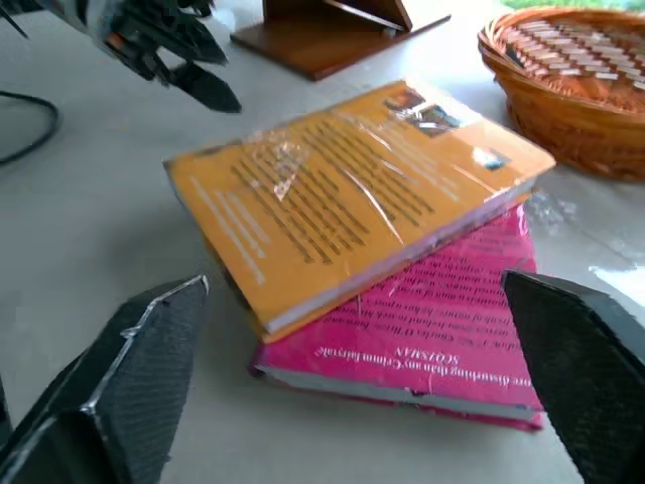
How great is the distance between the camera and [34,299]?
0.835ft

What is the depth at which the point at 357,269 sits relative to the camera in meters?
0.20

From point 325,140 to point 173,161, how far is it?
100 millimetres

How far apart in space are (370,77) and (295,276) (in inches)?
12.87

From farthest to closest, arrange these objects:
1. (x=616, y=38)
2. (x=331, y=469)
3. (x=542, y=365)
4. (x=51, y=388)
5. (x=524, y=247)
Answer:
(x=616, y=38)
(x=524, y=247)
(x=331, y=469)
(x=542, y=365)
(x=51, y=388)

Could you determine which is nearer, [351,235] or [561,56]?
[351,235]

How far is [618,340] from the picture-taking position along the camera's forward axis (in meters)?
0.06

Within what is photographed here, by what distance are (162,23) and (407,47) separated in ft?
1.04

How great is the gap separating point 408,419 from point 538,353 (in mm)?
129

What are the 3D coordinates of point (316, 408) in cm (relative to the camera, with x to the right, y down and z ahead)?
(0.0, 8.6, 20.4)

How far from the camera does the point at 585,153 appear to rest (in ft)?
1.00

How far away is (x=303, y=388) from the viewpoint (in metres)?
0.21

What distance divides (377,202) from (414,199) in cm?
2.2

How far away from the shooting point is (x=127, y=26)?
0.29 meters

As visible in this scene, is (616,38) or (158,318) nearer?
(158,318)

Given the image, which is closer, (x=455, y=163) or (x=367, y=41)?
(x=455, y=163)

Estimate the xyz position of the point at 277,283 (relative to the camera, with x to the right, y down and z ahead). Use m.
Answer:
(-0.019, 0.021, 0.194)

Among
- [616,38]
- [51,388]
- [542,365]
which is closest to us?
[51,388]

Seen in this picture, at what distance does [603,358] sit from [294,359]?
140mm

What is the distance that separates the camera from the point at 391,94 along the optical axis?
30.5 cm

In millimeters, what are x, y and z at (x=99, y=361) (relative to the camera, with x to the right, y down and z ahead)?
(-35, 19, 63)

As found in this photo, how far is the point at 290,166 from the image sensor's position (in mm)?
251

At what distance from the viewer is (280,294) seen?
189 mm
